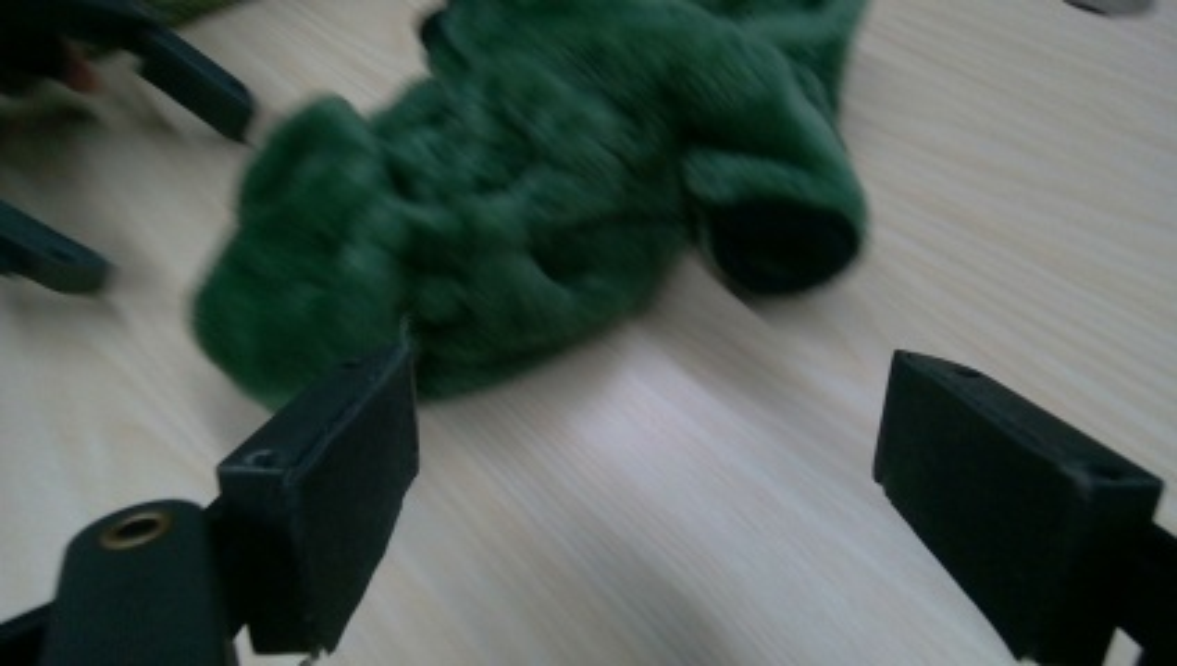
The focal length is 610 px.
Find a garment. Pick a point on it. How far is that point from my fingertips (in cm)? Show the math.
Where the fingertips would meet: pixel (635, 367), depth ≈ 11.2 cm
Garment: pixel (553, 195), depth ≈ 16.5 cm
Forward = object depth − fingertip depth = 16.5 − 11.2 = 5.3 cm
Right of the fingertips ≈ -1.8 cm
Down from the fingertips ≈ -4.4 cm
Straight-line distance = √(forward² + right² + down²) = √(5.3² + (-1.8)² + (-4.4)²) = 7.1 cm
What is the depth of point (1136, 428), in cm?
17.4
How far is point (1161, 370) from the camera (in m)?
0.184
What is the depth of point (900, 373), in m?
0.091
